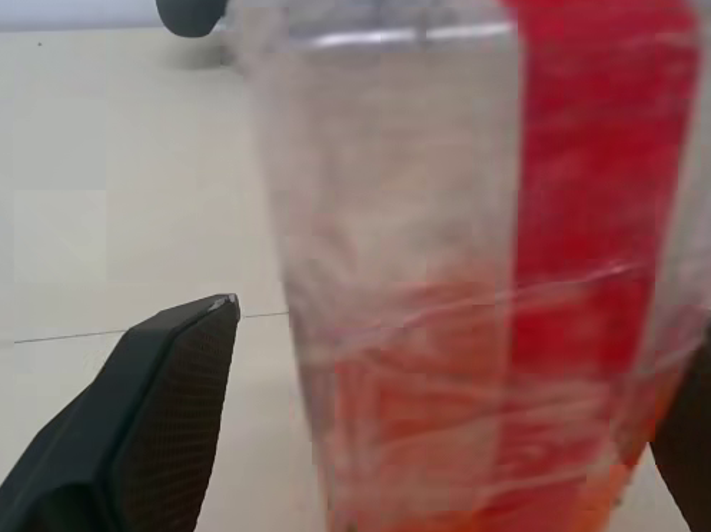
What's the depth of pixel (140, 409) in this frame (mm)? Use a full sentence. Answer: From where the picture was taken, pixel (140, 409) is about 64 millimetres away.
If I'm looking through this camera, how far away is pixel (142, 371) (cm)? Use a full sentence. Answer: In camera coordinates, pixel (142, 371) has a depth of 6.9 centimetres.
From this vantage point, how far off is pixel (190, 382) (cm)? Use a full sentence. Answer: The camera sees pixel (190, 382) at a depth of 7.8 centimetres.
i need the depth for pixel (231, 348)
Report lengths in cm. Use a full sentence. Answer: Seen from the camera, pixel (231, 348) lies at a depth of 9.7 centimetres.
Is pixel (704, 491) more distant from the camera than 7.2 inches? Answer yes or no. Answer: no
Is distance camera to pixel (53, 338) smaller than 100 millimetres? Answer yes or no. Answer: no
